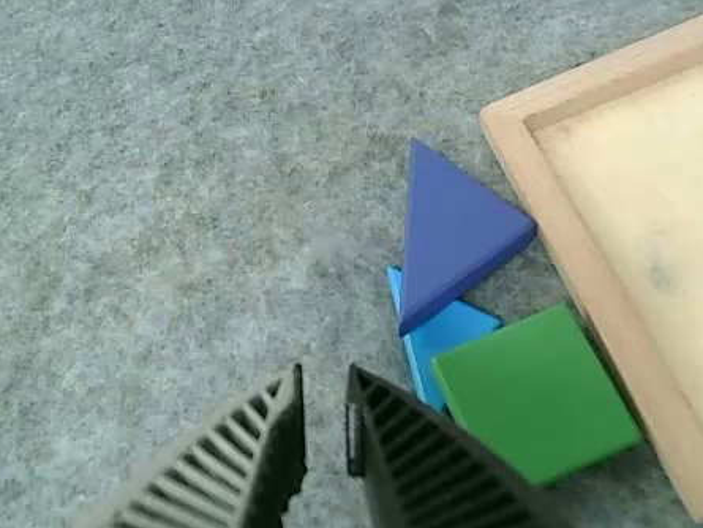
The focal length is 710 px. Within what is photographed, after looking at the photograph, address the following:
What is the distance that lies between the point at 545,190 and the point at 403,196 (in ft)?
0.14

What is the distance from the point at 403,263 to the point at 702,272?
0.07 metres

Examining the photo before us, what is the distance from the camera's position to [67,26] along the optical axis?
29.6 cm

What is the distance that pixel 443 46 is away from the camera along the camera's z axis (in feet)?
0.78

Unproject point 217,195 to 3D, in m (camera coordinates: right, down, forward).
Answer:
(-0.043, -0.022, 0.231)

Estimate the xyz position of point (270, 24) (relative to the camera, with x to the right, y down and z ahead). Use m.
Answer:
(-0.029, -0.088, 0.264)

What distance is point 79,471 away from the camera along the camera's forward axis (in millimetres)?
194

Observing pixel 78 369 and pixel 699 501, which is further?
pixel 78 369

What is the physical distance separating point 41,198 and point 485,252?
15.7 centimetres

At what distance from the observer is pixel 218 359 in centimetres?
20.0

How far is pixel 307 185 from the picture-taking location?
0.731 ft

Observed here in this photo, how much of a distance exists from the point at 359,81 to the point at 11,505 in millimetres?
162

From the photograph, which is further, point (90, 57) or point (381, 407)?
point (90, 57)

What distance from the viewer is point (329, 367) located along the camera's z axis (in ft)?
0.62

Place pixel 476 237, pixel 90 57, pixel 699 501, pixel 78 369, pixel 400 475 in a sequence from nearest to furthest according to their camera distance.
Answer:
pixel 400 475, pixel 699 501, pixel 476 237, pixel 78 369, pixel 90 57

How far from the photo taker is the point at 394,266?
0.654 ft

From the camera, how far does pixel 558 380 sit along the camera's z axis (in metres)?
0.16

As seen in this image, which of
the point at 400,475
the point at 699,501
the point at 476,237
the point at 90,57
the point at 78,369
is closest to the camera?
the point at 400,475

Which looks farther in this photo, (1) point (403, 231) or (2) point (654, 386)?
(1) point (403, 231)

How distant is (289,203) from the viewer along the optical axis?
22.1 centimetres

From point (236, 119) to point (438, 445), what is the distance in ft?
0.55

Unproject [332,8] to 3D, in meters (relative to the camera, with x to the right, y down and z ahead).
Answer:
(-0.007, -0.092, 0.260)

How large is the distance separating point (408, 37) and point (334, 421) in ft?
0.44
